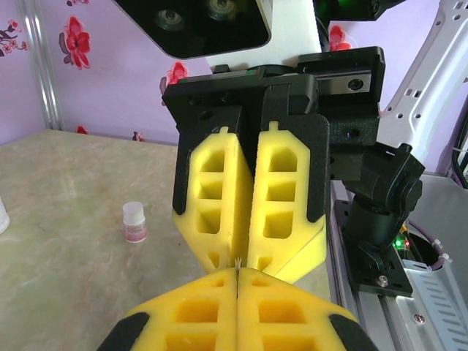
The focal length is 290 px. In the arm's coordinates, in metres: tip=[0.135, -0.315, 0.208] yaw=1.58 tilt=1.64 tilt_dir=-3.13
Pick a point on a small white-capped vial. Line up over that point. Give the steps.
Small white-capped vial: pixel (135, 221)
Spot straight below the gripper: below the picture
Offset right in the picture ≈ -0.127 m
Offset up in the picture ≈ 0.238 m
Picture right, in the arm's axes = (cos(yaw), sin(yaw)) = (cos(1.58), sin(1.58)) = (-0.009, 1.000)
Picture up, in the arm's axes = (-sin(yaw), cos(yaw)) = (-1.000, -0.009)
Move = offset right * picture right + offset up * picture up = -0.127 * (-0.009, 1.000) + 0.238 * (-1.000, -0.009) = (-0.237, -0.129) m
Target = tip + move = (0.135, -0.315) + (-0.237, -0.129) = (-0.102, -0.444) m
Distance to move = sqrt((-0.237)^2 + (-0.129)^2) = 0.270 m
Lined up to begin with (within 0.02 m)? 0.270 >= 0.02, so no
